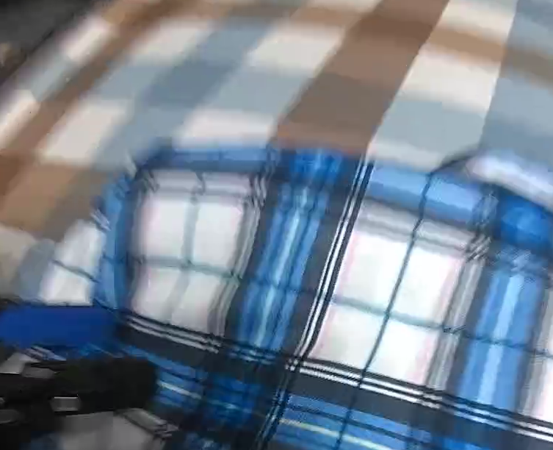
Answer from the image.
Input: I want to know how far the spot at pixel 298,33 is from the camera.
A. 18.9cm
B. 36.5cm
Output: B
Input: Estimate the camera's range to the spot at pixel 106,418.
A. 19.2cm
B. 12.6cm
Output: A
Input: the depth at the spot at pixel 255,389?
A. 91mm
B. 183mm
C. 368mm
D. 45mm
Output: B
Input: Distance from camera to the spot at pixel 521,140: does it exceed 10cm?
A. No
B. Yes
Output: B
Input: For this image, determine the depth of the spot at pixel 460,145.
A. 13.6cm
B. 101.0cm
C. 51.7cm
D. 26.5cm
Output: D
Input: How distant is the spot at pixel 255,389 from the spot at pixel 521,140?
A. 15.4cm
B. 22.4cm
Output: B
